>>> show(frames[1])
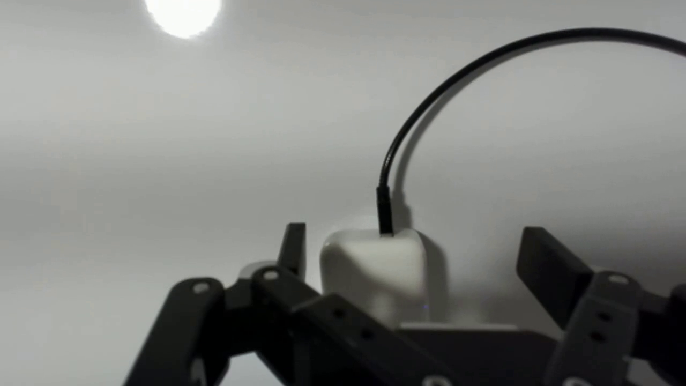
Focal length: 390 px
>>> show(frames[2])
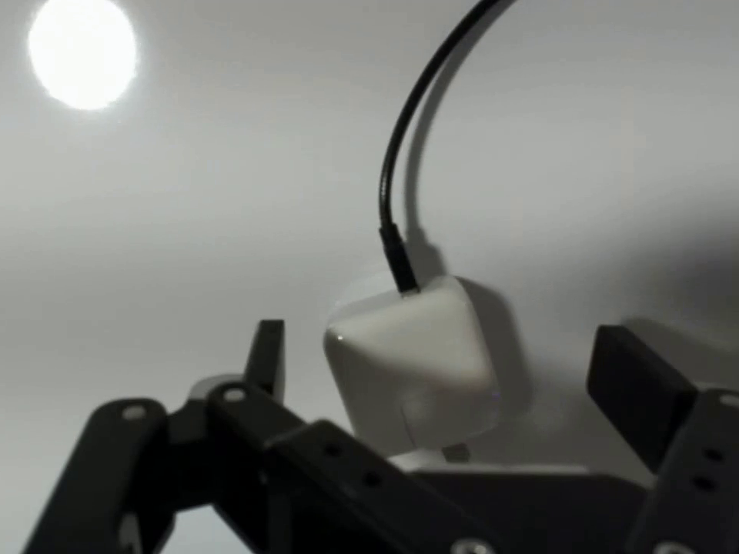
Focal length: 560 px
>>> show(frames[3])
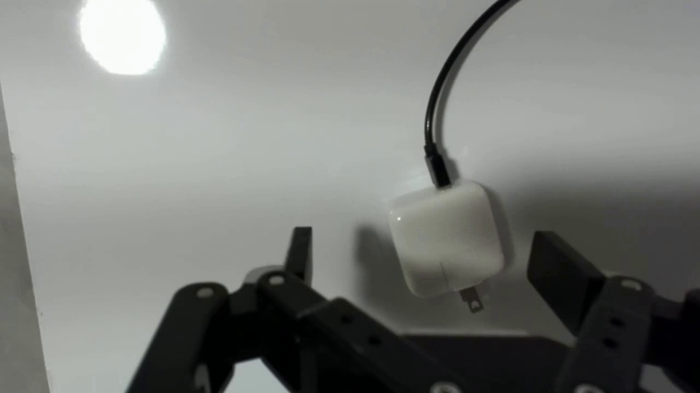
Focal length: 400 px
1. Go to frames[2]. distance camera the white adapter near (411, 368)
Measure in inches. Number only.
6.6
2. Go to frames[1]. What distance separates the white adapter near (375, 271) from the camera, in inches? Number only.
6.6
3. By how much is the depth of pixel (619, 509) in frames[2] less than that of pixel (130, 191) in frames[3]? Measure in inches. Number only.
4.3
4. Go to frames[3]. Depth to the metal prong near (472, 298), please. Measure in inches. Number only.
8.0
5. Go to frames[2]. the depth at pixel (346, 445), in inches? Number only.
3.6
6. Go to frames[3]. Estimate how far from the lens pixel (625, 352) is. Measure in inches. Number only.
3.2
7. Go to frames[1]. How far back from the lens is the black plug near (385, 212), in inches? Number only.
6.7
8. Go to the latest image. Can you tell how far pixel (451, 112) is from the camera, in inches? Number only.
7.6
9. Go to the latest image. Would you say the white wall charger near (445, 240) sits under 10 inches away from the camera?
yes
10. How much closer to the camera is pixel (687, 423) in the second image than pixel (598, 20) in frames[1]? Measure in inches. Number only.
2.4
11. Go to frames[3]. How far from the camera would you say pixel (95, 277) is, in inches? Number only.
8.2
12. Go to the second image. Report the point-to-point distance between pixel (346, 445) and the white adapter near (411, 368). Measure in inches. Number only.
3.0
